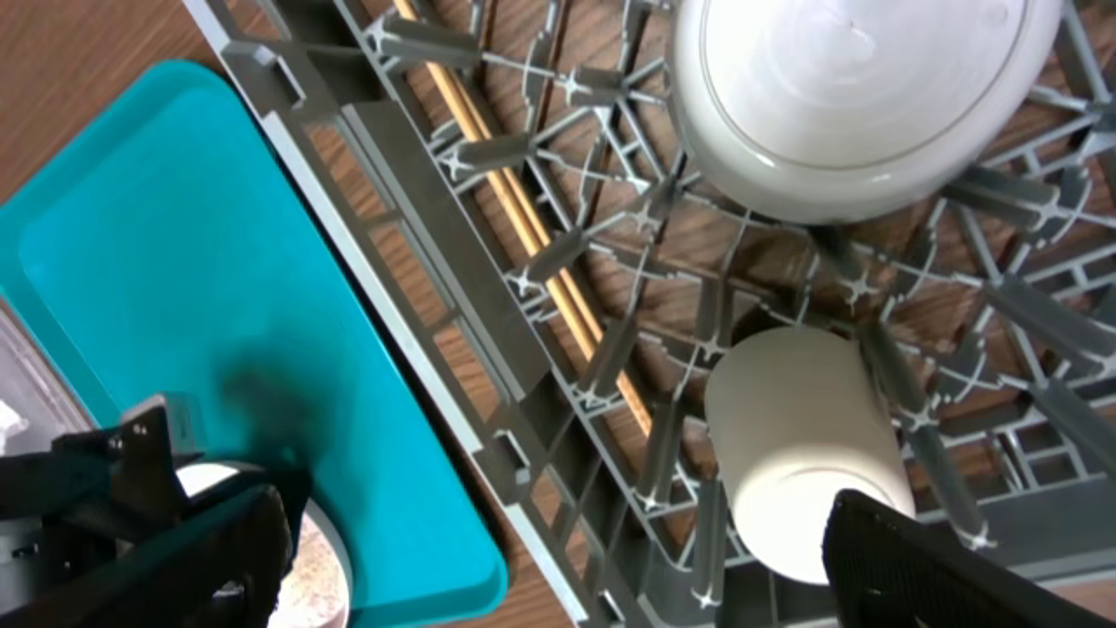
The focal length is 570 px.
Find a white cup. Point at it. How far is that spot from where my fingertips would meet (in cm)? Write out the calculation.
Where the fingertips would meet: at (551, 519), depth ≈ 9.5 cm
White cup: at (799, 426), depth ≈ 18.9 cm
Forward = object depth − fingertip depth = 18.9 − 9.5 = 9.4 cm
Right of the fingertips ≈ 8.3 cm
Down from the fingertips ≈ 0.4 cm
Distance = √(forward² + right² + down²) = √(9.4² + 8.3² + 0.4²) = 12.5 cm
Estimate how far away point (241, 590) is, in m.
0.083
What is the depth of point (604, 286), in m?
0.298
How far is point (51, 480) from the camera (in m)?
0.236
